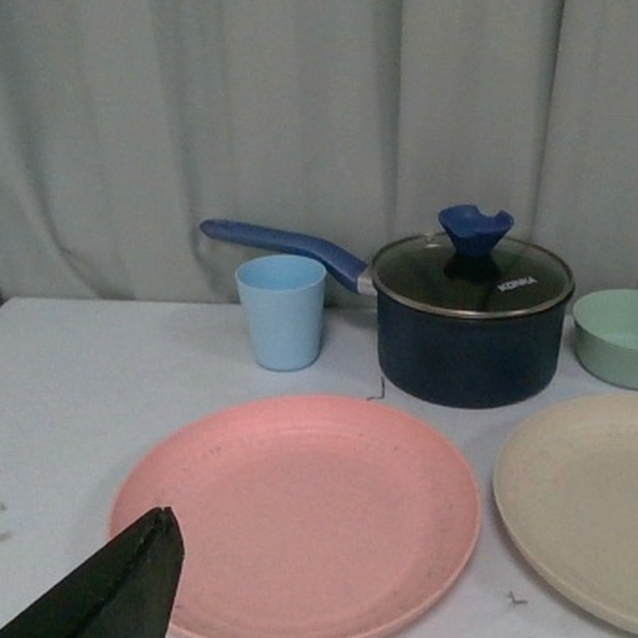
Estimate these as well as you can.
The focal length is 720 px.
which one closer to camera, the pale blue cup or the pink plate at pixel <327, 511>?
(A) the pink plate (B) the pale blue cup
A
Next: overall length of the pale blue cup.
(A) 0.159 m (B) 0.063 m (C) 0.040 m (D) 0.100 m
D
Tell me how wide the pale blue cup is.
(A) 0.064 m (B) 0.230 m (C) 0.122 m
A
